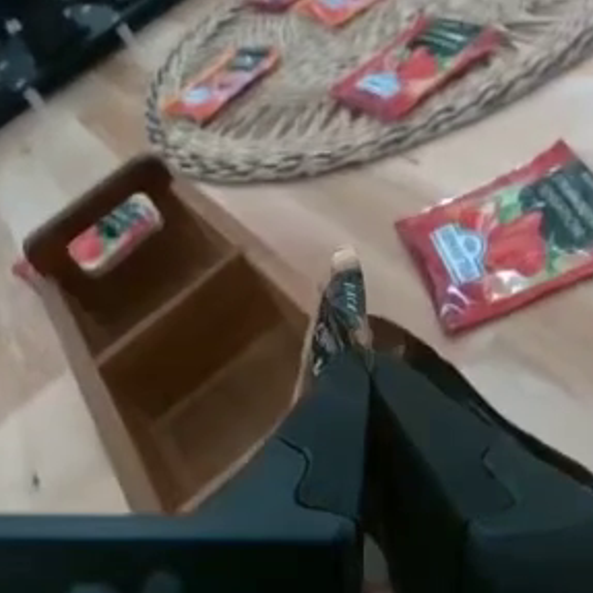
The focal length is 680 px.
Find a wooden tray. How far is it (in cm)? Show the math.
Location: (180, 327)
Opposite edges: (82, 392), (270, 253)
Apparent size = sqrt((270 - 82)^2 + (392 - 253)^2) = 234 px
True size: about 7.8 cm
Distance = focal length * true size / apparent size = 680 * 7.8 / 234 = 22.7 cm
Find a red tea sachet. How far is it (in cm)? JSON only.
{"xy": [542, 228], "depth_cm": 24.5}
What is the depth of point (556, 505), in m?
0.060
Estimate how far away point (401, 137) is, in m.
0.324
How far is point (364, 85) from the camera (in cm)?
35.9
